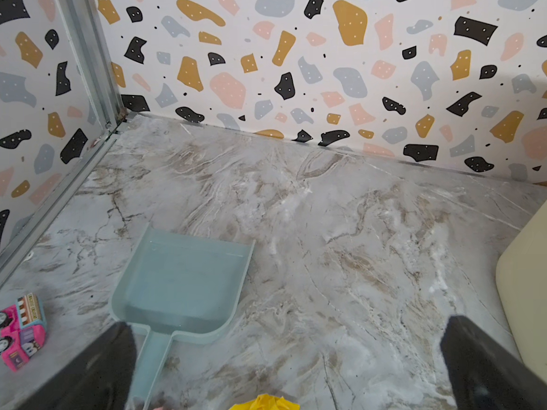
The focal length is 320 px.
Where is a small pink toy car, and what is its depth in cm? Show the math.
Location: (20, 322)
Endpoints: (5, 309), (33, 353)
Span in pixels = sqrt((33 - 5)^2 + (353 - 309)^2) = 52 px
True span: about 4.6 cm
Distance from the camera = focal length * true span / span in pixels = 320 * 4.6 / 52 = 28.3 cm
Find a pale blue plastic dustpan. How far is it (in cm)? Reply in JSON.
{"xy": [176, 292], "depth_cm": 33.0}
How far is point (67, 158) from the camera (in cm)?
47.5
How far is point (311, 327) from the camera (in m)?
0.32
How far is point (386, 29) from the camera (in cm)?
42.2
